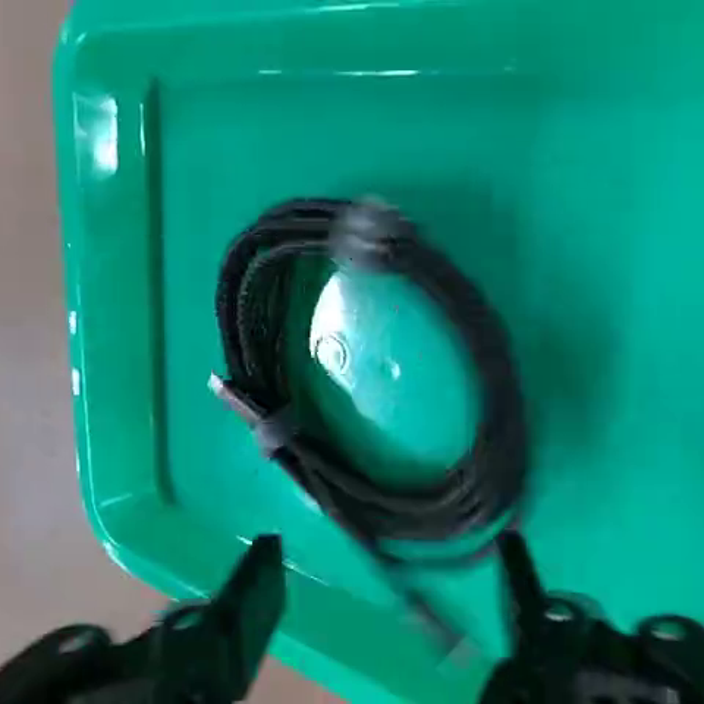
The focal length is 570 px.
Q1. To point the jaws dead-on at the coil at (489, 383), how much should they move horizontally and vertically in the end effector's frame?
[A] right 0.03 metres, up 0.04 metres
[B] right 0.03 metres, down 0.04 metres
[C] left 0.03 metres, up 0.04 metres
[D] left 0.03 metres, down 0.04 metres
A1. A

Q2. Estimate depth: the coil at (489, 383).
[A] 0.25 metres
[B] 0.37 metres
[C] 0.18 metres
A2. C

